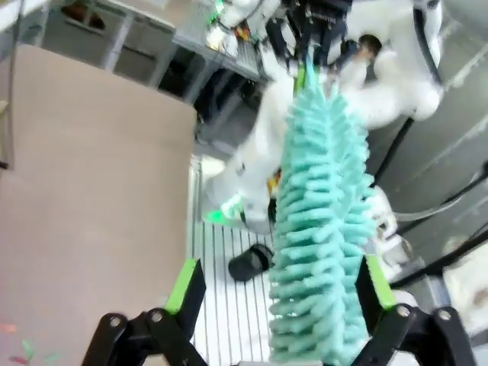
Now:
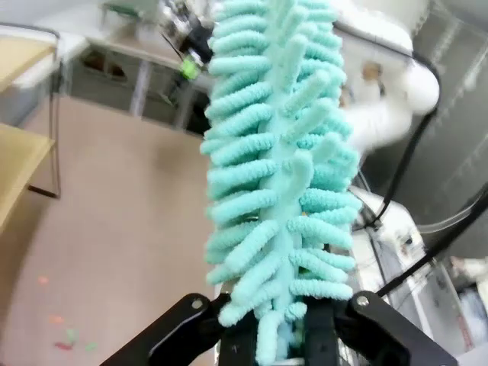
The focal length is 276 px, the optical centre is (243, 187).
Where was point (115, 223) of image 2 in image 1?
[76, 202]
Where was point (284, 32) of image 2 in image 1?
moved
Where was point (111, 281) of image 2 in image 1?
[72, 277]
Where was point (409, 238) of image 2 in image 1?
[383, 222]
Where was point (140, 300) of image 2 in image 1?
[106, 300]
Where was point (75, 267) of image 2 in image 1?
[31, 260]
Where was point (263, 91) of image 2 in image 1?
moved
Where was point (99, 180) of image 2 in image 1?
[59, 146]
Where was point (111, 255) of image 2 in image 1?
[71, 243]
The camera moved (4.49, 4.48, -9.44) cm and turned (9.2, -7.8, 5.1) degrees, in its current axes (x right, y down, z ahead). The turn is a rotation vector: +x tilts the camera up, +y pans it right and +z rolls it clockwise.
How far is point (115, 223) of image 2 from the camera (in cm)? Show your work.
Same point in image 1: (76, 202)
Lens distortion: too large to triangulate
Estimated depth ~ 55.3 cm
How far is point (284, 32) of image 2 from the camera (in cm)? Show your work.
Same point in image 1: it moved, so can't triangulate
Estimated depth ~ 11.6 cm
